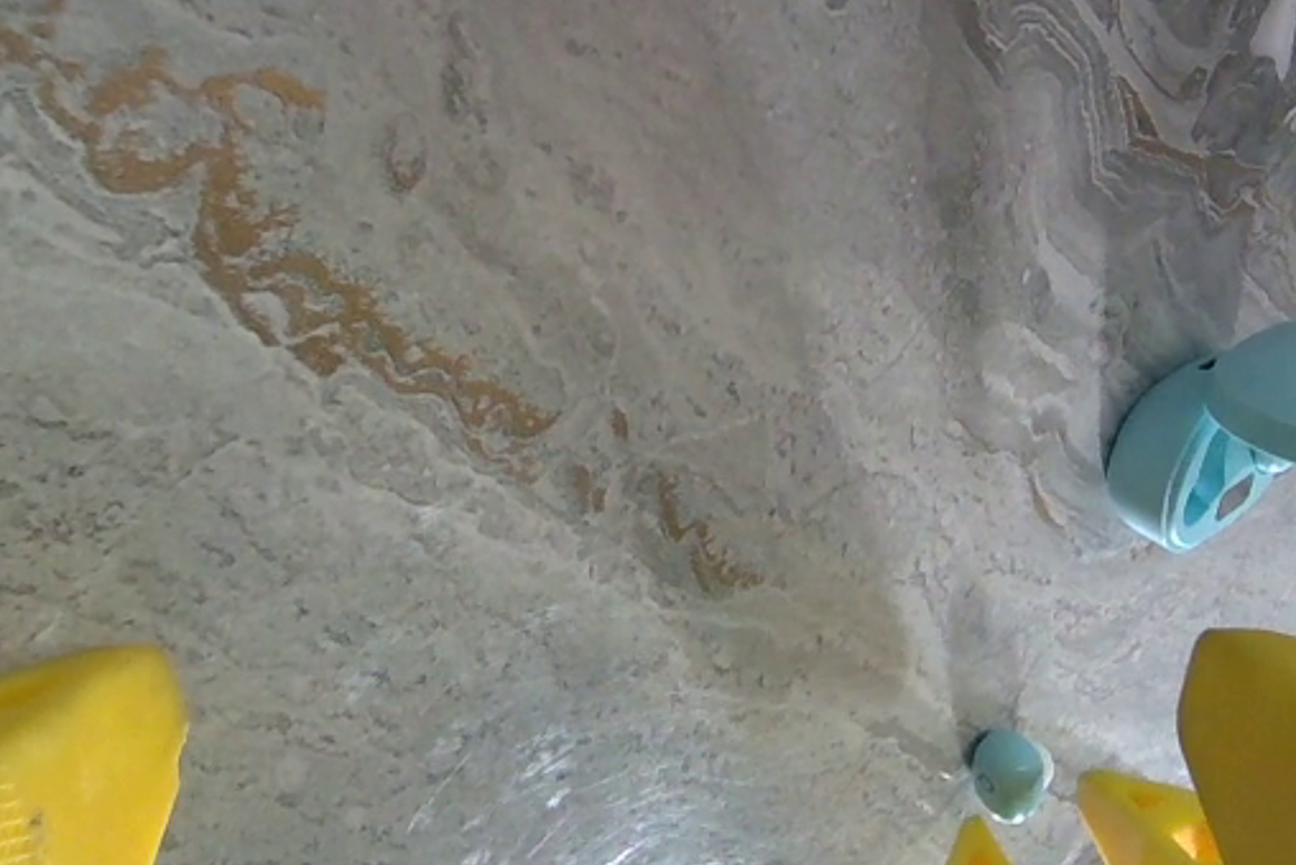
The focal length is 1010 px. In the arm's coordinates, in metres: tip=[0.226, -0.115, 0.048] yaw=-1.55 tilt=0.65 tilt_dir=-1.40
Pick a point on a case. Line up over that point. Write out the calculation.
Case: pixel (1261, 440)
Going straight down, the gripper lands at: (478, 510)
Gap right in the image ≈ 0.148 m
Gap up in the image ≈ -0.025 m (measured in the arm's xy plane; from this camera angle, the point appears above the landing spot)
Image right, in the arm's axes = (cos(yaw), sin(yaw)) = (cos(-1.55), sin(-1.55)) = (0.021, -1.000)
Image up, in the arm's axes = (-sin(yaw), cos(yaw)) = (1.000, 0.021)
Move = gap right × image right + gap up × image up = 0.148 × (0.021, -1.000) + (-0.025) × (1.000, 0.021) = (-0.022, -0.149) m
Target = tip + move = (0.226, -0.115) + (-0.022, -0.149) = (0.204, -0.264) m
Distance to move = √((-0.022)² + (-0.149)²) = 0.151 m
Lined up to begin with (within 0.02 m)? 0.151 ≥ 0.02, so no
